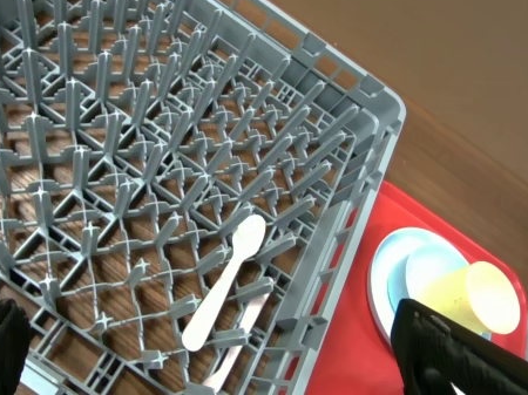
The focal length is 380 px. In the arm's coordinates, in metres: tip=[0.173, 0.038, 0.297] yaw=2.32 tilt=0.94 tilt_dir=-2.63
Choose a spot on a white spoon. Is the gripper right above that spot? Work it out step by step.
White spoon: pixel (248, 237)
Spot straight below the gripper: (112, 352)
Gap right in the image ≈ 0.130 m
Gap up in the image ≈ 0.118 m
Image right, in the arm's axes = (cos(yaw), sin(yaw)) = (cos(2.32), sin(2.32)) = (-0.681, 0.732)
Image up, in the arm's axes = (-sin(yaw), cos(yaw)) = (-0.732, -0.681)
Move = gap right * image right + gap up * image up = 0.130 * (-0.681, 0.732) + 0.118 * (-0.732, -0.681) = (-0.175, 0.015) m
Goal = tip + move = (0.173, 0.038) + (-0.175, 0.015) = (-0.002, 0.053) m
Length of the move = sqrt((-0.175)^2 + 0.015^2) = 0.176 m
Lined up (within 0.02 m)? 0.176 >= 0.02, so no
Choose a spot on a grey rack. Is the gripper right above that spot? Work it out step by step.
Grey rack: pixel (39, 174)
Spot straight below the gripper: (112, 352)
Gap right in the image ≈ -0.095 m
Gap up in the image ≈ 0.173 m
Image right, in the arm's axes = (cos(yaw), sin(yaw)) = (cos(2.32), sin(2.32)) = (-0.681, 0.732)
Image up, in the arm's axes = (-sin(yaw), cos(yaw)) = (-0.732, -0.681)
Move = gap right * image right + gap up * image up = -0.095 * (-0.681, 0.732) + 0.173 * (-0.732, -0.681) = (-0.062, -0.187) m
Goal = tip + move = (0.173, 0.038) + (-0.062, -0.187) = (0.111, -0.149) m
Length of the move = sqrt((-0.062)^2 + (-0.187)^2) = 0.197 m
Lined up (within 0.02 m)? 0.197 >= 0.02, so no
